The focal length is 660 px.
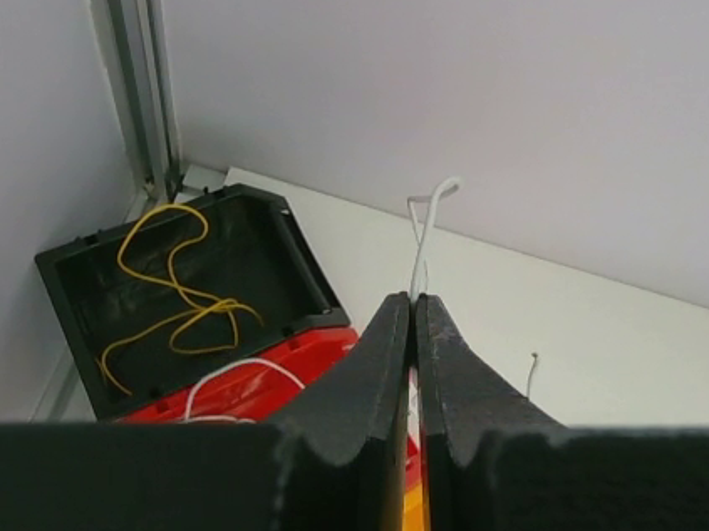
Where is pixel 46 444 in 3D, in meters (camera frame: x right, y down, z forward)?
(-0.015, 0.009, 0.035)

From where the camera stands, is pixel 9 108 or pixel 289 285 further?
pixel 289 285

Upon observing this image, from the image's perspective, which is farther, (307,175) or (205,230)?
(307,175)

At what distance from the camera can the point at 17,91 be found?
34.8 centimetres

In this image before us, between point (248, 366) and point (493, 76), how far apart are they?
241mm

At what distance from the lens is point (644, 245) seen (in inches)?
20.91

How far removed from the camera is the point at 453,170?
502mm

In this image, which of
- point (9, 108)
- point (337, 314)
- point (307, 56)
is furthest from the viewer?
point (337, 314)

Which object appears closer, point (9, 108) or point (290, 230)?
point (9, 108)

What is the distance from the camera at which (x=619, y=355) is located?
1.859 ft

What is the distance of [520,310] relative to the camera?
1.866 ft

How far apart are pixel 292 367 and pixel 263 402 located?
0.03 meters

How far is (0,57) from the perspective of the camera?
32.3cm

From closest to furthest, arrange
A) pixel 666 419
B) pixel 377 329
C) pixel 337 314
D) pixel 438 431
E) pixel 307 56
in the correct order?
pixel 438 431, pixel 377 329, pixel 307 56, pixel 337 314, pixel 666 419

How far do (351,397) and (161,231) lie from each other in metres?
0.41

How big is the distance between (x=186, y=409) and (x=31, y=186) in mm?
161

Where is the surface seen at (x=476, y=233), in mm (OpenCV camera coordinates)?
(110, -29, 581)

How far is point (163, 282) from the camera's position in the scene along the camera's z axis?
0.51m

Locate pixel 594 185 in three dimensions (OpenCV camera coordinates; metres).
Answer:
(0.179, -0.060, 0.475)

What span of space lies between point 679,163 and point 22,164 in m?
0.41

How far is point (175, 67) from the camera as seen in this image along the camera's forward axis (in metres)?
0.47

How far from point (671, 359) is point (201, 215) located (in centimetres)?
42.3

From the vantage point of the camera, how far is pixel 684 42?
0.34 m
